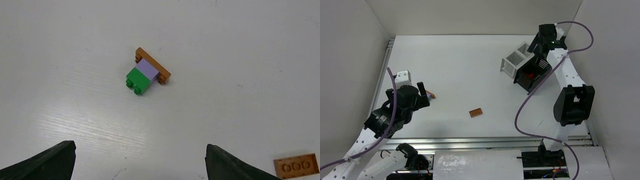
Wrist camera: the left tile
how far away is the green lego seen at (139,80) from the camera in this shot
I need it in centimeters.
34.9 centimeters.
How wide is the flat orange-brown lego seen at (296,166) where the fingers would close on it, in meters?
0.032 meters.
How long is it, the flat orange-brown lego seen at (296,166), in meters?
0.068 meters.
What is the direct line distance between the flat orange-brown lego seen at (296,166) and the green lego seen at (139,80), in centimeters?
27.6 centimeters.
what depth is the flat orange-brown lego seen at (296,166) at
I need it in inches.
14.7 inches.
